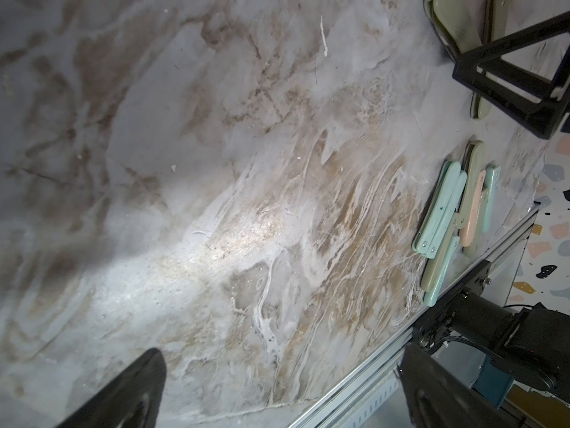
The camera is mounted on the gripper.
Camera-to-point column 234, row 372 range?
A: 0.180 meters B: 0.320 meters
A
Tell me the distance from the viewpoint to point column 88, row 237.
A: 0.182 meters B: 0.065 meters C: 0.108 meters D: 0.039 meters
C
What is the true 3D distance from point column 234, row 372 to point column 151, row 89?
A: 0.049 meters B: 0.182 meters C: 0.094 meters
B
Depth to point column 151, row 89, please.
A: 0.187 meters B: 0.106 meters
B
which one closer to camera, point column 288, row 354 or point column 120, row 84?
A: point column 288, row 354 B: point column 120, row 84
B
Depth reading at point column 404, row 368?
A: 0.044 meters B: 0.364 meters C: 0.181 meters D: 0.090 meters
D
Estimate how far point column 288, row 354 lies from point column 88, row 237 in the physical scene.
A: 0.087 meters B: 0.044 meters C: 0.173 meters
C
